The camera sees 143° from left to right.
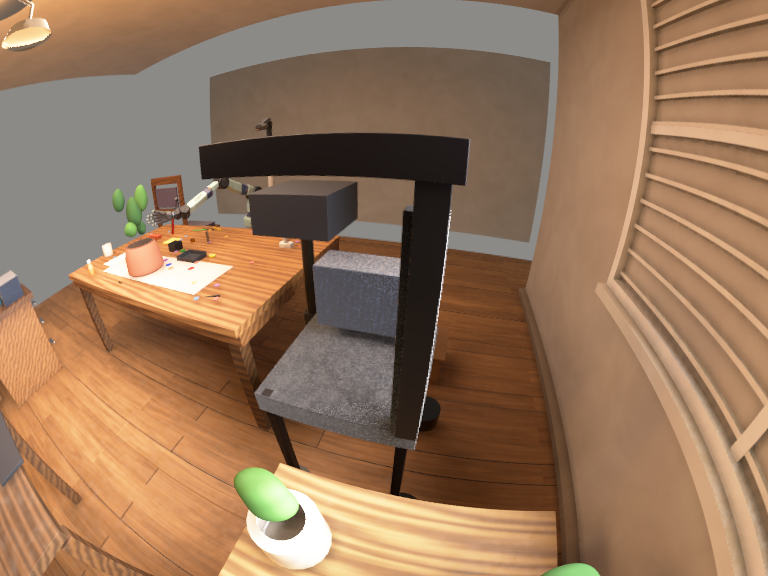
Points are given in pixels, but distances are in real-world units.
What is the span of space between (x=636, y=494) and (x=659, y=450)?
0.19 metres

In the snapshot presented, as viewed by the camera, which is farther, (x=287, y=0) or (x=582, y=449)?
(x=287, y=0)

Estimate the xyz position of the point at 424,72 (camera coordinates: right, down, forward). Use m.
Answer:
(0.585, -3.112, 3.670)

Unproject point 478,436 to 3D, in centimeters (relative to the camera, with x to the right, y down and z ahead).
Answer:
(52.3, 82.1, 151.4)

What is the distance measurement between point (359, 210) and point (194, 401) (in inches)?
155.69

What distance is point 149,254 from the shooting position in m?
1.46

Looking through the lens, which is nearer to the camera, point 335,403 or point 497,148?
point 335,403

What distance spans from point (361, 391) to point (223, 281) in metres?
0.99

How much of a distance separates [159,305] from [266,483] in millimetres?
1204

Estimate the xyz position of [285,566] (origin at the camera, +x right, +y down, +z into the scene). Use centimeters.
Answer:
(-24.5, 69.4, 51.6)

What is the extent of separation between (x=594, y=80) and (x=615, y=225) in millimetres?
1003

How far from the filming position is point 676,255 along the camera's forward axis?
71.6 cm

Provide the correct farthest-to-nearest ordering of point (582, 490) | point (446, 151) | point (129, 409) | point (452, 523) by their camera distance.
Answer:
1. point (129, 409)
2. point (582, 490)
3. point (452, 523)
4. point (446, 151)

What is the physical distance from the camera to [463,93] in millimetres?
3694

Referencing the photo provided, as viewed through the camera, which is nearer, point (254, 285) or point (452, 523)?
point (452, 523)

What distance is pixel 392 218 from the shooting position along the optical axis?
4.86 m

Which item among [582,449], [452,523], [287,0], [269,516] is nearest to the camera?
[269,516]

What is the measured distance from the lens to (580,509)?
96.2 centimetres

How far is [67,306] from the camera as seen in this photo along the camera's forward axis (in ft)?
7.66

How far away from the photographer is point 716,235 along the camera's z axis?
1.715 feet

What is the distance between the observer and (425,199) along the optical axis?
1.547 ft

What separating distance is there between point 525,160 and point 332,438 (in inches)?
169.25

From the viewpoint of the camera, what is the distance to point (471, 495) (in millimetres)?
1197
